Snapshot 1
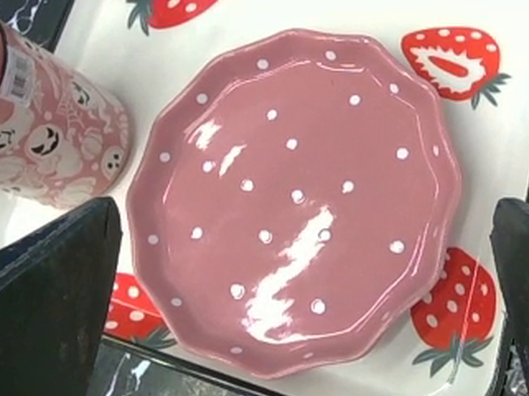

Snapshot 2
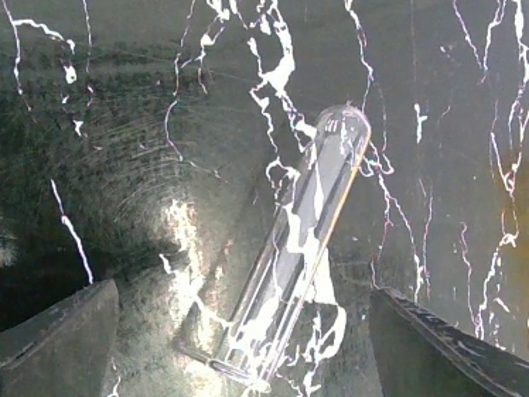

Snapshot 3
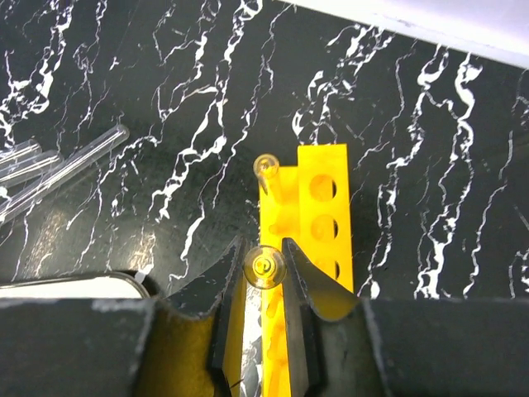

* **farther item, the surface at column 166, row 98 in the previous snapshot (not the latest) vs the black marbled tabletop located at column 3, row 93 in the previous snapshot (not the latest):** The surface at column 166, row 98 in the previous snapshot (not the latest)
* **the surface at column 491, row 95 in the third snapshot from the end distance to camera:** 0.344 m
